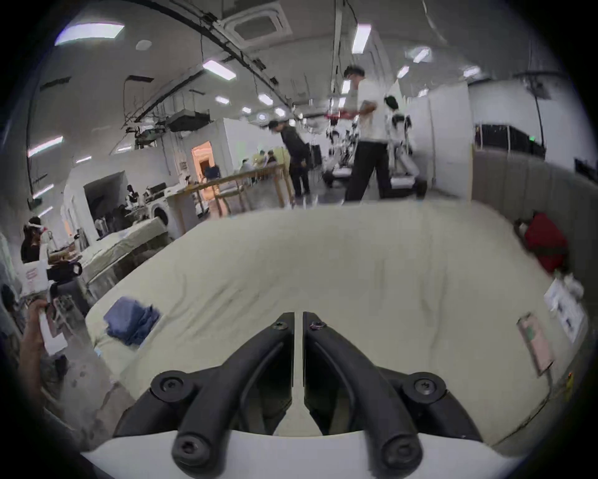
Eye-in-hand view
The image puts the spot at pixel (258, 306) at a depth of 39.9 centimetres.
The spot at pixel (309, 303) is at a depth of 38.6 centimetres.
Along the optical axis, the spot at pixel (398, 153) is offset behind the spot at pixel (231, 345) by 171.7 centimetres.
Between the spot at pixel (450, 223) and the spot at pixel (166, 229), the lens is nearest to the spot at pixel (450, 223).
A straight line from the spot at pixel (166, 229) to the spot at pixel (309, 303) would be 206.1 centimetres long.
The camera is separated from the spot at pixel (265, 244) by 70.9 centimetres.
